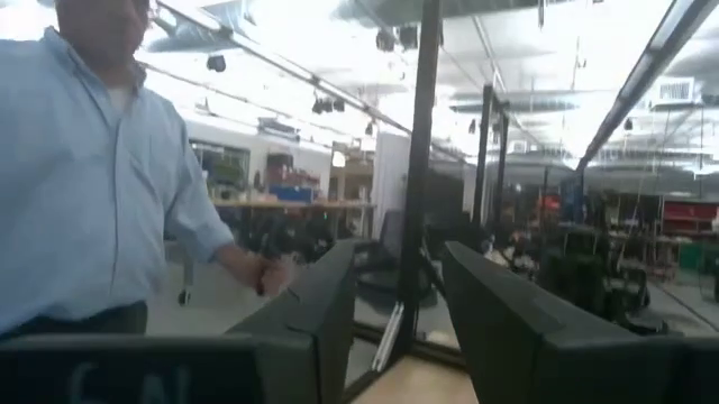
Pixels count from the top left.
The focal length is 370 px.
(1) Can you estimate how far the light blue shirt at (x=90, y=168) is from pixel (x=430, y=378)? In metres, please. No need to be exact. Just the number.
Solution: 0.7
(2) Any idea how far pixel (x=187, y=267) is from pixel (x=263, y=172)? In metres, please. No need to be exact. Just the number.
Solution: 1.8
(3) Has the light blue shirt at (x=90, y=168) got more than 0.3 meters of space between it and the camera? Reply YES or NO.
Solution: YES
